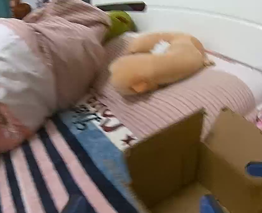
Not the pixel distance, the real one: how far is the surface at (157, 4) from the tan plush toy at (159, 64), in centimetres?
approximately 49.8 centimetres

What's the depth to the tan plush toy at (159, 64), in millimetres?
approximately 499 millimetres

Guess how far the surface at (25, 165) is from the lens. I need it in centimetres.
approximately 45.9 centimetres

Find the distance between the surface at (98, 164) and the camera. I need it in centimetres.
approximately 43.4 centimetres

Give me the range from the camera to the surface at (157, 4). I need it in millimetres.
approximately 821 millimetres

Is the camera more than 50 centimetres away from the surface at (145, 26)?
yes

